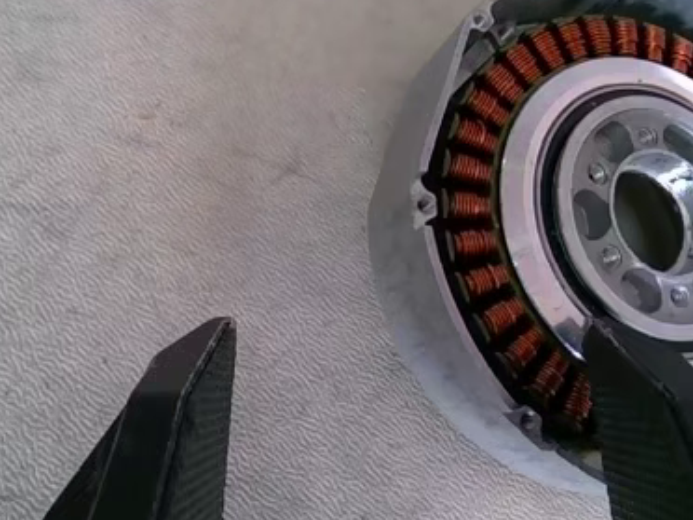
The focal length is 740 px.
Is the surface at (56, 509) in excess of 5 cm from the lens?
yes
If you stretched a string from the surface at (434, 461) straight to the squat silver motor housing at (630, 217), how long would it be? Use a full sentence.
The distance separating the surface at (434, 461) and the squat silver motor housing at (630, 217) is roughly 5.5 cm.
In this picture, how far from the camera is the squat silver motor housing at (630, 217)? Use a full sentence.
The camera sees the squat silver motor housing at (630, 217) at a depth of 13.2 cm.
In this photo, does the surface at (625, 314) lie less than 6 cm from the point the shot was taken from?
no
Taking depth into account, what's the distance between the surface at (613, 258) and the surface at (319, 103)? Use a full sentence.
The surface at (319, 103) lies at a distance from the surface at (613, 258) of about 5.7 cm.
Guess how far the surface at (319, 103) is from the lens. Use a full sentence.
From the look of it, the surface at (319, 103) is 13.3 cm from the camera.
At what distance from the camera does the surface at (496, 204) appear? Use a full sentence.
Relative to the camera, the surface at (496, 204) sits at a depth of 11.5 cm.
